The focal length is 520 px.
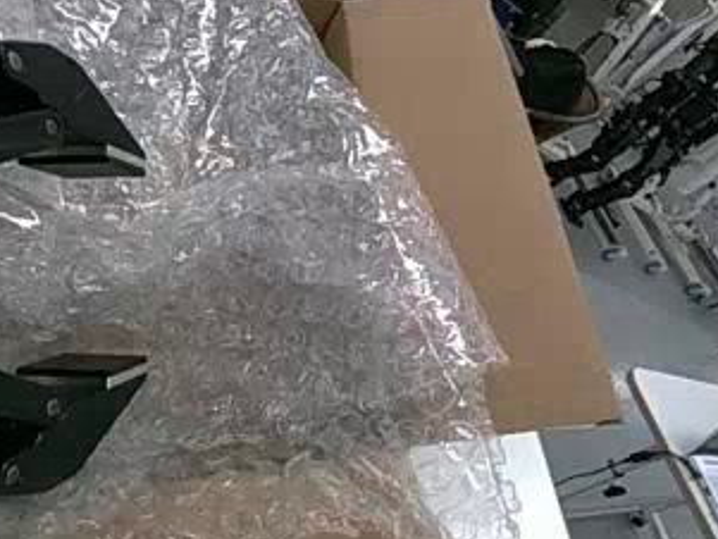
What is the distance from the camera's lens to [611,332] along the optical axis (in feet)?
8.63

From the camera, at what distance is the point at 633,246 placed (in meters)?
3.52

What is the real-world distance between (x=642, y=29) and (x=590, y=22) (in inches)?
48.38

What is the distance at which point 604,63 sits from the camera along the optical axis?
121.60 inches

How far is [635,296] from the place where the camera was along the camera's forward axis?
3072mm

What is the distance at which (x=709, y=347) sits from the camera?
337.2 cm

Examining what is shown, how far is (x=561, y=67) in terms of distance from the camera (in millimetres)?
1820

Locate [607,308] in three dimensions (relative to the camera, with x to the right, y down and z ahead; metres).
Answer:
(1.324, 0.211, 2.752)

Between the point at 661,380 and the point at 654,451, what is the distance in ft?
0.56

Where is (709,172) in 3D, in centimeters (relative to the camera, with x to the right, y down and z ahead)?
(288.0, -79.4, 420.3)

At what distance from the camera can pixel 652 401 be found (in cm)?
84.1

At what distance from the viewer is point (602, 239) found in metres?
3.22

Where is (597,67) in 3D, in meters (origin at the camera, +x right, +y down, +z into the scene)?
(1.499, -1.269, 3.220)

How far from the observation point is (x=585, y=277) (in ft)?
9.18
